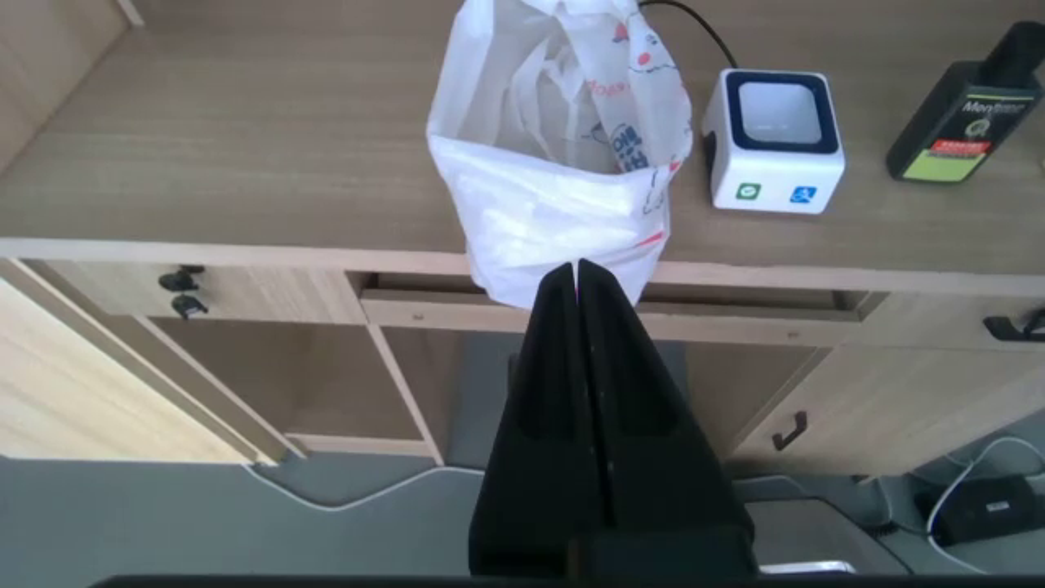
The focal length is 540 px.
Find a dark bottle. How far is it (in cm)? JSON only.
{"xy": [985, 95], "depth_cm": 42.7}
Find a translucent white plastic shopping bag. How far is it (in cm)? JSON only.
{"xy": [560, 129], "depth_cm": 54.0}
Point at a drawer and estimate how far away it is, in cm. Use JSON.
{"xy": [284, 294], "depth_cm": 54.7}
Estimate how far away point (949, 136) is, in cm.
45.8
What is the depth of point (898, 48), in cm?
63.2
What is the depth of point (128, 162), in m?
0.522
